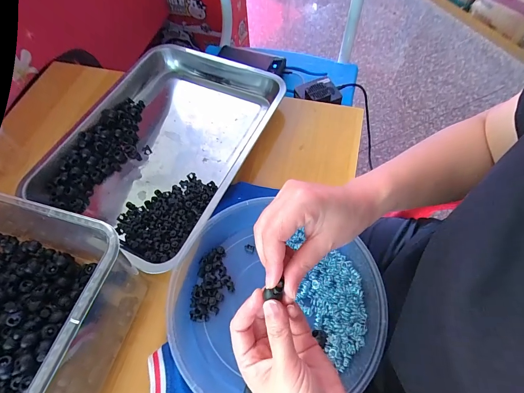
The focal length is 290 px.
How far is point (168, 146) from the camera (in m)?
0.418
